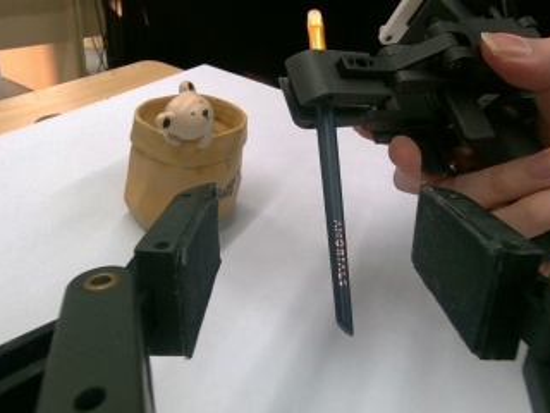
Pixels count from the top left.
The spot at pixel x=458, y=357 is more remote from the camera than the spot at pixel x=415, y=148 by 4.8 centimetres.
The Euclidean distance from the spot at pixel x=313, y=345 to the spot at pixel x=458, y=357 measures 9.1 centimetres.
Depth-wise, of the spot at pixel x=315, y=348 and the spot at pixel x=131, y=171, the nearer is the spot at pixel x=315, y=348.
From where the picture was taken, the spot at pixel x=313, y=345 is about 21.3 centimetres away.
